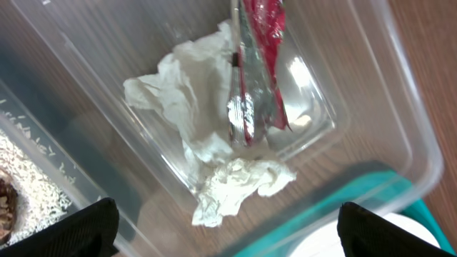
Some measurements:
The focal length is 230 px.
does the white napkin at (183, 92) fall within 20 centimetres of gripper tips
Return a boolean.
true
